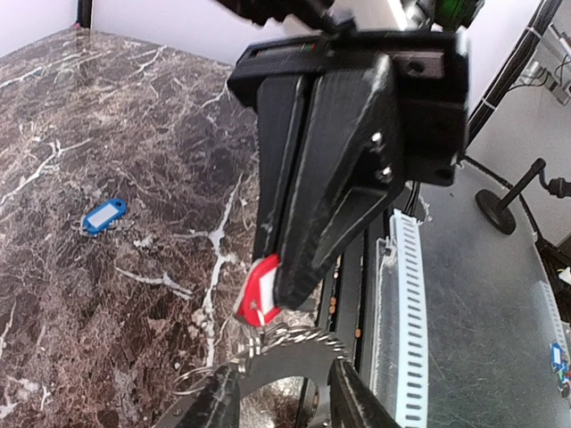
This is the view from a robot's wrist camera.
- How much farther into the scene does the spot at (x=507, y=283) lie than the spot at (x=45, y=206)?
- roughly 14.4 centimeters
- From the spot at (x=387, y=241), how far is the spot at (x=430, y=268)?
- roughly 7.2 centimeters
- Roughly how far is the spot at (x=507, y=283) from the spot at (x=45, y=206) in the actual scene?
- roughly 62.3 centimeters
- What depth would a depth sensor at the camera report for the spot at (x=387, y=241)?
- roughly 34.5 centimeters
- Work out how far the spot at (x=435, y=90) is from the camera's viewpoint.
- roughly 9.6 centimeters
